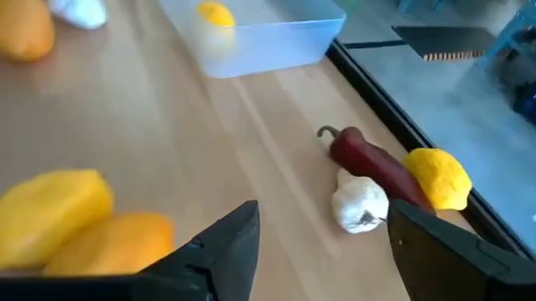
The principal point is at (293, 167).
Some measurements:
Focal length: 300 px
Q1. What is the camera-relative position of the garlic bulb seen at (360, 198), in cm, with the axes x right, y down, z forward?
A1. (5.4, 2.7, 23.8)

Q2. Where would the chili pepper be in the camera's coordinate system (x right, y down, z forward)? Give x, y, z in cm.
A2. (7.1, -0.3, 28.0)

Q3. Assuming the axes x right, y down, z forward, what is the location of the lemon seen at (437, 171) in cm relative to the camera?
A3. (13.6, 0.6, 27.9)

